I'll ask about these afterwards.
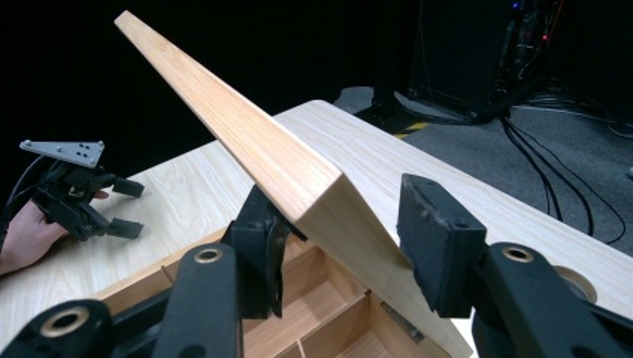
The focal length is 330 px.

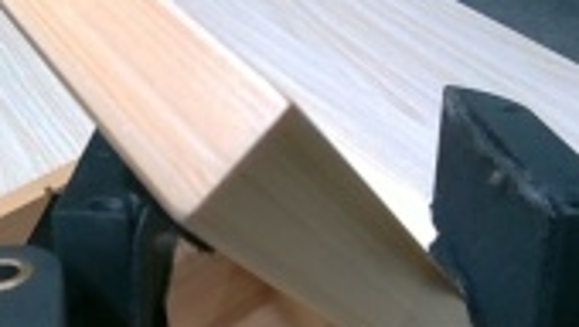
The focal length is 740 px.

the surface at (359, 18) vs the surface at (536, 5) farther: surface at (536, 5)
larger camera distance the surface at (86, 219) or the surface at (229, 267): surface at (229, 267)
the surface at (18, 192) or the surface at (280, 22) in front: surface at (18, 192)
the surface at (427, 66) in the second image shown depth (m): 0.50
